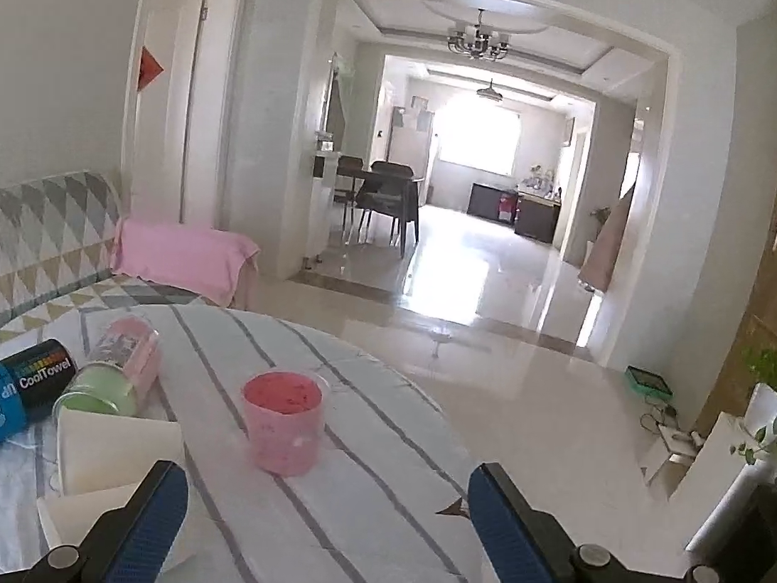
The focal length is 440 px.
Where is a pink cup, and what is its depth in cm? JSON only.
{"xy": [283, 412], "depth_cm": 33.7}
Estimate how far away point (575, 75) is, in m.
3.516
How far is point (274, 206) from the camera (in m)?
2.706
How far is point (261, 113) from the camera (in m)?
2.462
